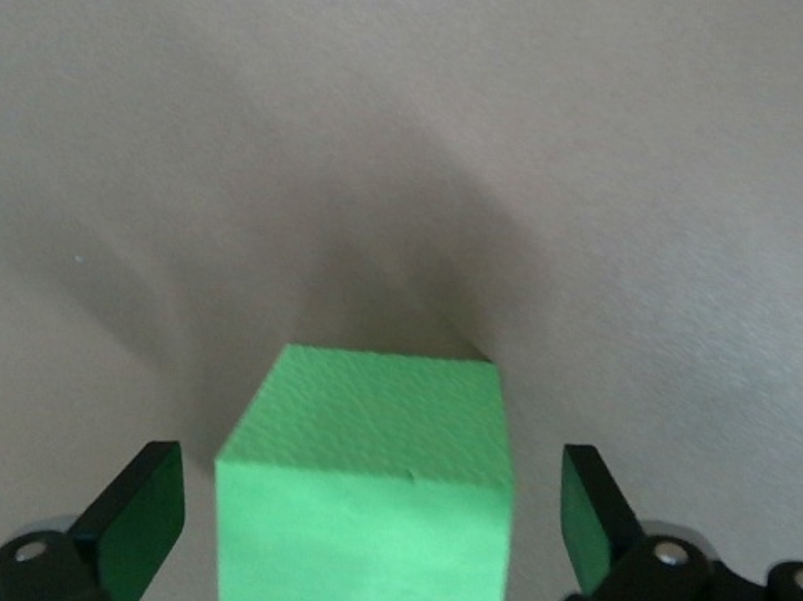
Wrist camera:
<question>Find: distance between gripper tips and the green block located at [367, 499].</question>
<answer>approx. 3.6 cm</answer>
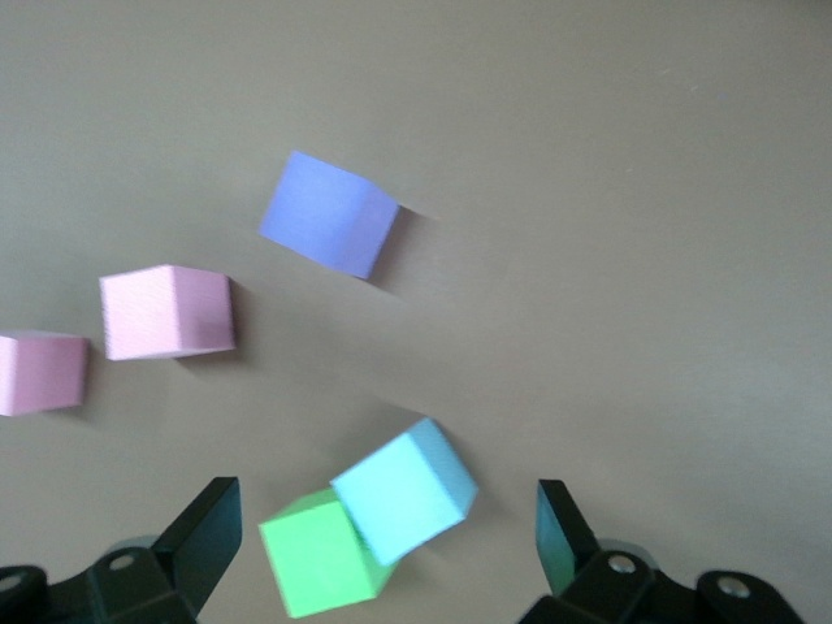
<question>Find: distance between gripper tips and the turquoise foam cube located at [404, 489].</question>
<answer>approx. 14.3 cm</answer>
